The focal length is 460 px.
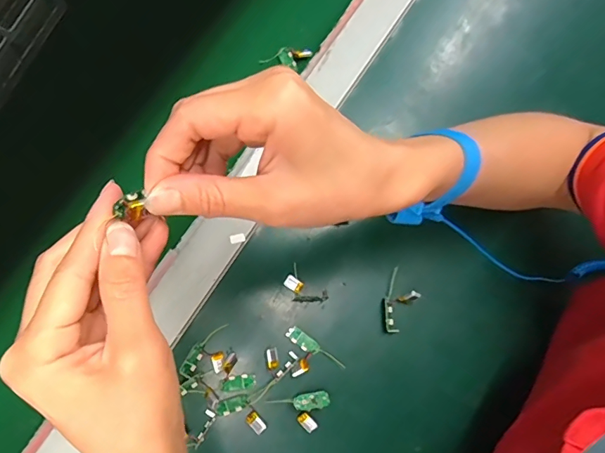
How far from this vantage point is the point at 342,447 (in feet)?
1.162

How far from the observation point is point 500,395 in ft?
1.269

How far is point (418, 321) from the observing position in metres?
0.390

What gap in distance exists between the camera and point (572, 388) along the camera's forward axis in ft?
0.956

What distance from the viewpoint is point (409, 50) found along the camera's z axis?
44.9 centimetres

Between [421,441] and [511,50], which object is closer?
[421,441]

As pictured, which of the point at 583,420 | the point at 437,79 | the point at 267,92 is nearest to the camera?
the point at 267,92

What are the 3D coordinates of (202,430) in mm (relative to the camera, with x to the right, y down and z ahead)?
(-78, 158, 337)

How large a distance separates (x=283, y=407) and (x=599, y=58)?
0.445m

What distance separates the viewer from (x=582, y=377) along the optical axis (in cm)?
28.8

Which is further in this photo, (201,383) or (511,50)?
(511,50)

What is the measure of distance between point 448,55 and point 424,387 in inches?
11.99

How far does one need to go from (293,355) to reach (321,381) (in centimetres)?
3.0

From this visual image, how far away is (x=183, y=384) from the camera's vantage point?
346mm

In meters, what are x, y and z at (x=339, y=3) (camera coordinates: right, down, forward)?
(0.045, -0.305, 0.659)

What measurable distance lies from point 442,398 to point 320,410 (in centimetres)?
9.8

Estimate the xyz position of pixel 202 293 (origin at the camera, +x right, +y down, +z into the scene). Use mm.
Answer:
(-85, 56, 369)

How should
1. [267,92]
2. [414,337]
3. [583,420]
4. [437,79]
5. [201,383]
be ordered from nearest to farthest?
1. [267,92]
2. [583,420]
3. [201,383]
4. [414,337]
5. [437,79]

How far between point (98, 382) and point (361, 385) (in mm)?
245

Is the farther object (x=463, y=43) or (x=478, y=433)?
(x=463, y=43)

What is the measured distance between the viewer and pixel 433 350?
38.6cm

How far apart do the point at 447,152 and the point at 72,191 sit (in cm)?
40.2

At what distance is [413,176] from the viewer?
0.788ft
